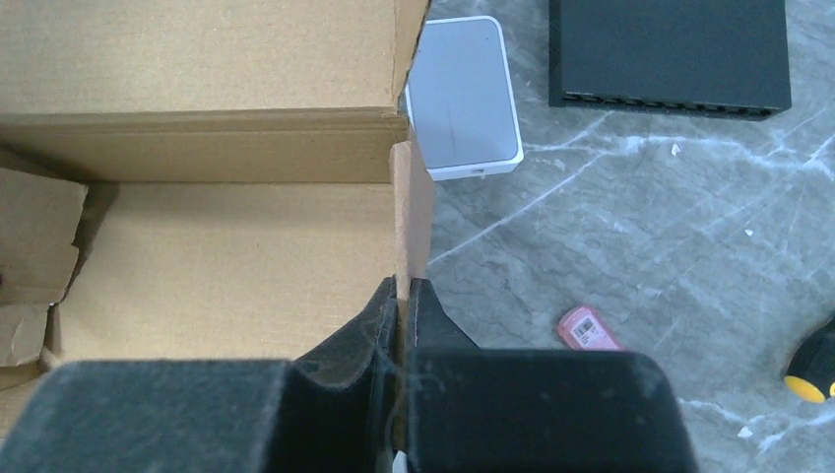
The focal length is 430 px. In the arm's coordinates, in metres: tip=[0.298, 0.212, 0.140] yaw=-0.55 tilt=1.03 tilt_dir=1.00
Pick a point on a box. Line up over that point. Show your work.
Box: pixel (210, 105)
Where the gripper would land: (411, 295)
Gap right in the image ≈ -0.061 m
Gap up in the image ≈ 0.054 m
Image right, in the arm's axes = (cos(yaw), sin(yaw)) = (cos(-0.55), sin(-0.55)) = (0.853, -0.523)
Image up, in the arm's axes = (-sin(yaw), cos(yaw)) = (0.523, 0.853)
Move = gap right * image right + gap up * image up = -0.061 * (0.853, -0.523) + 0.054 * (0.523, 0.853) = (-0.024, 0.078) m
Goal = tip + move = (0.298, 0.212) + (-0.024, 0.078) = (0.274, 0.290) m
Length of the move = sqrt((-0.024)^2 + 0.078^2) = 0.082 m
Lined up to begin with (within 0.02 m)? 0.082 >= 0.02, so no
